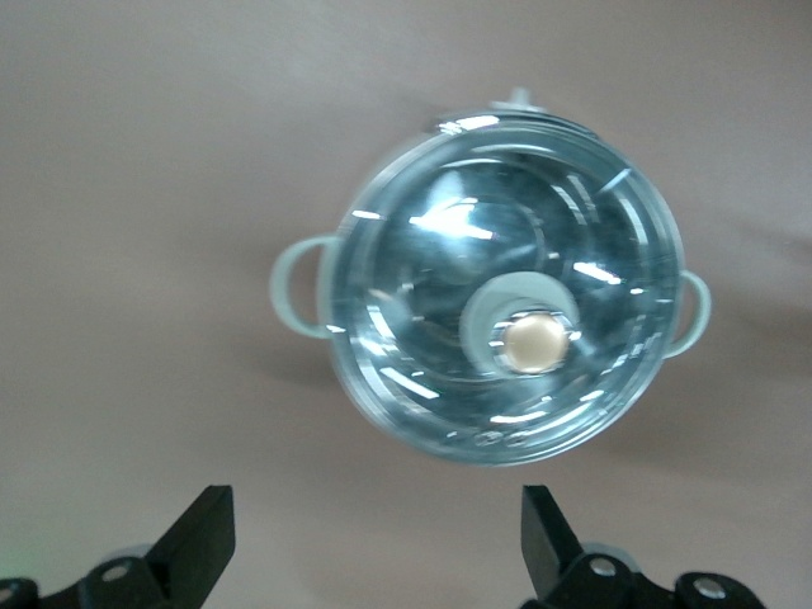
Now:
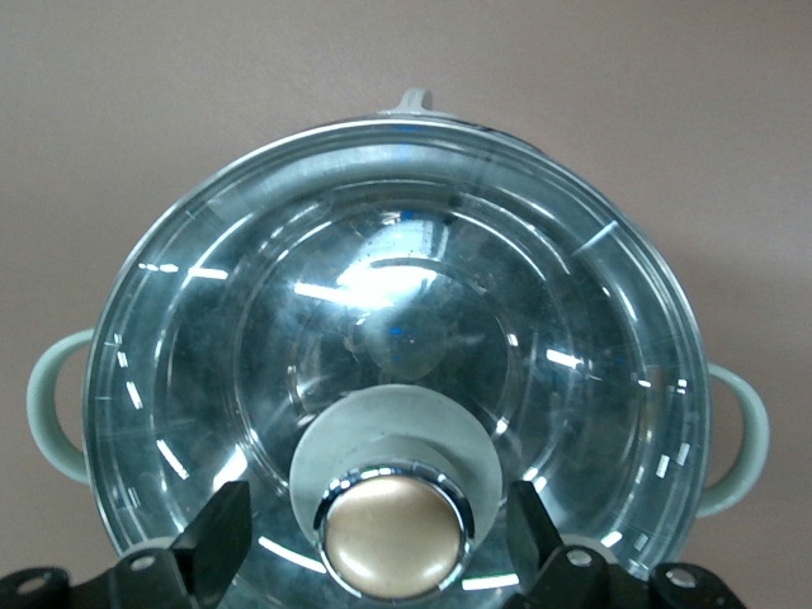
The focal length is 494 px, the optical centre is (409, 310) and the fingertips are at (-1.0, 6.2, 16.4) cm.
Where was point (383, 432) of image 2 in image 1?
[519, 296]
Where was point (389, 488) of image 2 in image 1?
[532, 320]
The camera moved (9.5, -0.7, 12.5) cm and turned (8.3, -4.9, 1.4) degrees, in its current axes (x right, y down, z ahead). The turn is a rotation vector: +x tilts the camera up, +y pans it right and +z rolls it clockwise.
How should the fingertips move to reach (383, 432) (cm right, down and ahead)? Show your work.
Match in image 1: (519, 296)
Lens distortion: small
Corrected for the turn = (519, 296) rotated by (-8.3, 4.9, -1.4) degrees = (566, 365)
Shift in x = 566 - 383 = 183 px
Pixels from centre = 566 - 409 = 157 px
Depth = (focal length * move right - pixels from centre * move ahead) / shift = (494 * 9.5 - 157 * 12.5) / 183 = (4693 - 1962.5) / 183 = 2730.5 / 183 = 14.9 cm
Right of the camera = (x - centre x) * depth / focal length = (383 - 409) * 14.9 / 494 = -0.8 cm
Down from the camera = (y - centre y) * depth / focal length = (432 - 310) * 14.9 / 494 = 3.7 cm
From the fingertips = (right, down, depth) - fingertips = (-0.8, 3.7, 14.9) - (-1.0, 6.2, 16.4) = (0.2, -2.5, -1.5) cm
Would closing now pinch that exact spot? no
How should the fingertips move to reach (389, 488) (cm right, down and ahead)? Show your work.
Match in image 1: (532, 320)
Lens distortion: small
Corrected for the turn = (532, 320) rotated by (-8.3, 4.9, -1.4) degrees = (581, 390)
Shift in x = 581 - 389 = 192 px
Pixels from centre = 581 - 409 = 172 px
Depth = (focal length * move right - pixels from centre * move ahead) / shift = (494 * 9.5 - 172 * 12.5) / 192 = (4693 - 2150) / 192 = 2543 / 192 = 13.2 cm
Right of the camera = (x - centre x) * depth / focal length = (389 - 409) * 13.2 / 494 = -0.5 cm
Down from the camera = (y - centre y) * depth / focal length = (488 - 310) * 13.2 / 494 = 4.8 cm
From the fingertips = (right, down, depth) - fingertips = (-0.5, 4.8, 13.2) - (-1.0, 6.2, 16.4) = (0.5, -1.4, -3.2) cm
Would closing now pinch that exact spot? maybe
